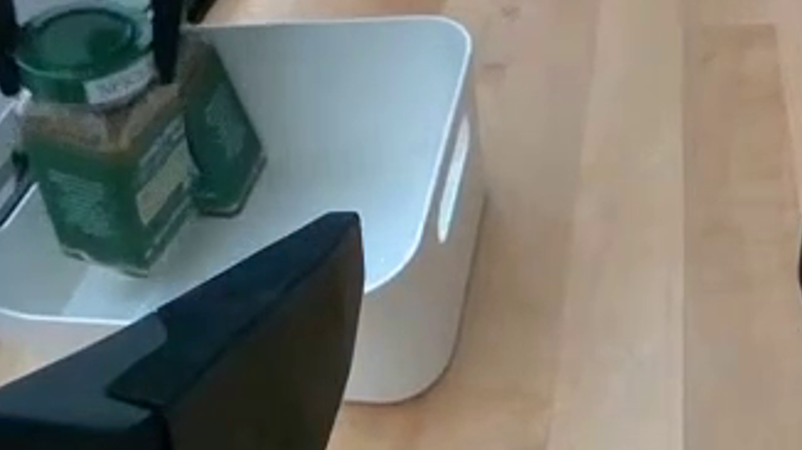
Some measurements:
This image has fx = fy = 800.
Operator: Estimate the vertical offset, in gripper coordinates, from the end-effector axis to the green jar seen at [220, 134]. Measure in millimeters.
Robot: 70 mm down
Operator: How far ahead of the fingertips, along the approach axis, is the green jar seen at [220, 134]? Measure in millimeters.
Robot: 232 mm
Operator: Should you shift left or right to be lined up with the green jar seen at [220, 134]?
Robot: left
